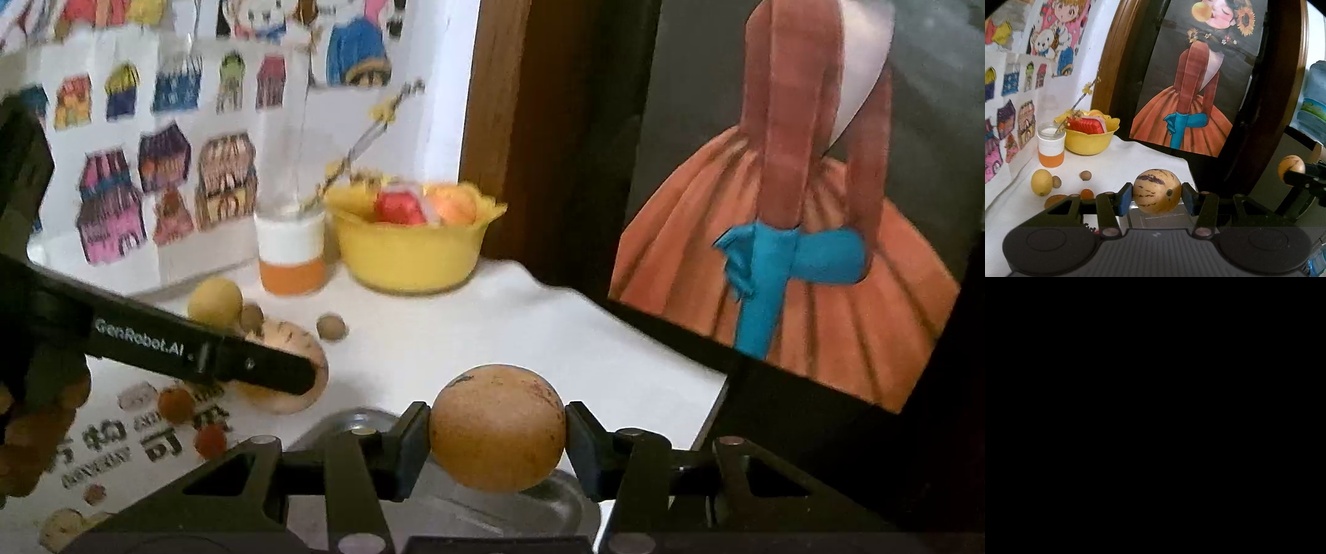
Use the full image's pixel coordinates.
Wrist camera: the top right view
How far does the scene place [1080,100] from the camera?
39.4 centimetres

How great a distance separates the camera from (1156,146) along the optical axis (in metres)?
0.939

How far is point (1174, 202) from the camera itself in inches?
5.57

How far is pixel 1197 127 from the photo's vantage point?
0.904 meters

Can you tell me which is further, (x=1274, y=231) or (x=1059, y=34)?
(x=1059, y=34)

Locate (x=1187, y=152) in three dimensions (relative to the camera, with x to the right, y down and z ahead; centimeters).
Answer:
(19.3, 2.7, 97.5)

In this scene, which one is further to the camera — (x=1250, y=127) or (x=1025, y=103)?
(x=1250, y=127)

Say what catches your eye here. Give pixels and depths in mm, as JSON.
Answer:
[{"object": "orange-and-white jar", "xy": [1051, 147], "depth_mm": 336}, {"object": "yellow lemon", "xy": [1041, 182], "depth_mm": 262}, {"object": "white wall", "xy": [1081, 79], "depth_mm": 527}, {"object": "metal tray", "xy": [1155, 220], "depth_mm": 334}, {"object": "yellow bowl", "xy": [1089, 140], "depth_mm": 422}]

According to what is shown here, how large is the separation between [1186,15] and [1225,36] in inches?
9.66

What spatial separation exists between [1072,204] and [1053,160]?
35.2cm

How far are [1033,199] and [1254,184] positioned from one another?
98.9cm

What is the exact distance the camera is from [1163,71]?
741 mm

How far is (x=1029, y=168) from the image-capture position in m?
0.316

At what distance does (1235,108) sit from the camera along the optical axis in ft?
2.857

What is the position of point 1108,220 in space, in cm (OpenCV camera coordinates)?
(-2.4, 3.5, 7.0)

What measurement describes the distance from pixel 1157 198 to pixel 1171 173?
2.9 cm

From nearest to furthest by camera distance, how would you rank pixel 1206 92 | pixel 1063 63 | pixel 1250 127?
pixel 1063 63, pixel 1206 92, pixel 1250 127

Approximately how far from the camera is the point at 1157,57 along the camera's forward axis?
70.5 centimetres
